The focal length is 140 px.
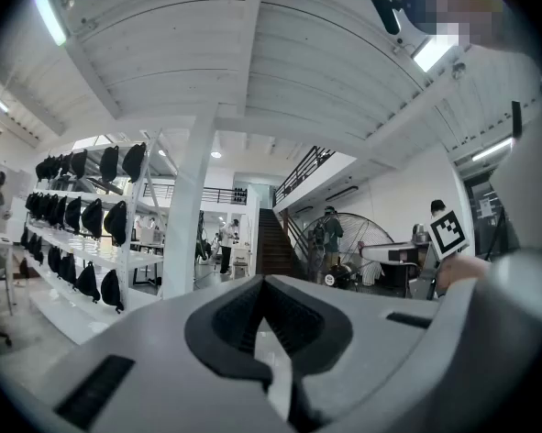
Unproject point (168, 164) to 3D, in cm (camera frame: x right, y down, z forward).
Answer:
(-91.2, -45.7, 100.1)

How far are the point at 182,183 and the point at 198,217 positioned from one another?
366 mm

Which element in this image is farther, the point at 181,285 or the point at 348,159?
the point at 348,159

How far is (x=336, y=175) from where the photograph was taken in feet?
9.10

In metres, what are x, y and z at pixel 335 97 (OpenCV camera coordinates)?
(0.762, -1.362, 1.212)

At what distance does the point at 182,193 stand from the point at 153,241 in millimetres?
1508

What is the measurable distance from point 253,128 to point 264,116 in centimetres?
20.6

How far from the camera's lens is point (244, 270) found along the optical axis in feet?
13.40

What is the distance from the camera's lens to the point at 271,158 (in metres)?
7.50

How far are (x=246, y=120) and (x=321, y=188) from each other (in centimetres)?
273.7

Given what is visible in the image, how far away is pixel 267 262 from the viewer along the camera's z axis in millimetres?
3633

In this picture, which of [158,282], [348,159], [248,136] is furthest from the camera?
[248,136]

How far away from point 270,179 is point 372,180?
542.5 cm

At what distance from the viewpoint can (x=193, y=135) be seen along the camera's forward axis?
1.16 meters

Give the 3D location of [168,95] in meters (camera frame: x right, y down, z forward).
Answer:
(-1.201, -1.421, 1.045)

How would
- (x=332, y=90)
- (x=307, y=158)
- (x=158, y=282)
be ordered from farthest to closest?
(x=307, y=158) > (x=158, y=282) > (x=332, y=90)

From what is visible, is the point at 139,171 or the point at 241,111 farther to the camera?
the point at 241,111

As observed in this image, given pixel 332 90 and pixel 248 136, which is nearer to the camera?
pixel 332 90

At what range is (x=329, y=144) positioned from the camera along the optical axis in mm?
1738

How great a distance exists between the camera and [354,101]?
3.971ft

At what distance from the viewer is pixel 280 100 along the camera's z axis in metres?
1.32

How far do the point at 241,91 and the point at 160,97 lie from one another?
1058mm

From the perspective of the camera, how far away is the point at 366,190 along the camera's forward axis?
10.627 feet
